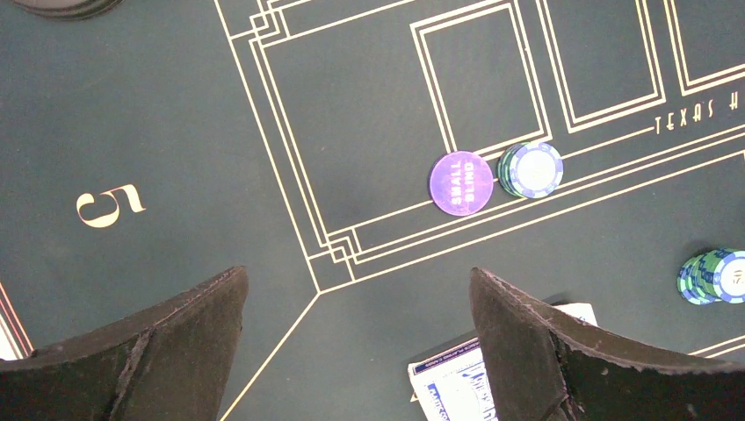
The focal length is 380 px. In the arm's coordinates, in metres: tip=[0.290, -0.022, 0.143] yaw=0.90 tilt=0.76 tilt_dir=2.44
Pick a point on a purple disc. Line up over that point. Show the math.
Purple disc: at (461, 177)
Spot straight below the gripper: (359, 232)
Gap right in the picture ≈ 0.074 m
Gap up in the picture ≈ 0.041 m
Picture right, in the arm's axes = (cos(yaw), sin(yaw)) = (cos(0.90), sin(0.90)) = (0.622, 0.783)
Picture up, in the arm's axes = (-sin(yaw), cos(yaw)) = (-0.783, 0.622)
Move = gap right × picture right + gap up × picture up = 0.074 × (0.622, 0.783) + 0.041 × (-0.783, 0.622) = (0.014, 0.083) m
Target = tip + move = (0.290, -0.022) + (0.014, 0.083) = (0.304, 0.061) m
Length of the move = √(0.014² + 0.083²) = 0.084 m
Lined up already (within 0.02 m)? 0.084 ≥ 0.02, so no
